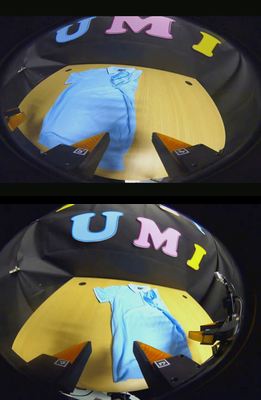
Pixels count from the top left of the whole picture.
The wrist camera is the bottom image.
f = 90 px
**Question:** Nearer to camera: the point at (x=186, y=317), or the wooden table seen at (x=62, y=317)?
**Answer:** the wooden table seen at (x=62, y=317)

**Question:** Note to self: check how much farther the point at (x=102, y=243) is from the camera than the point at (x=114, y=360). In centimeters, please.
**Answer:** about 22.3 cm

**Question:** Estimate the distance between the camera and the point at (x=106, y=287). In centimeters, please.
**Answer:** about 55.3 cm

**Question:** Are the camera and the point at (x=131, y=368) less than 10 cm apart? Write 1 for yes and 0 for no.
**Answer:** 0

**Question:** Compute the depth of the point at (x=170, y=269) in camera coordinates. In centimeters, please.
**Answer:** about 61.1 cm

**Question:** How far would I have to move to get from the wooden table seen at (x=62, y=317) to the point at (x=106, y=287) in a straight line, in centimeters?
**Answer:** about 35.8 cm

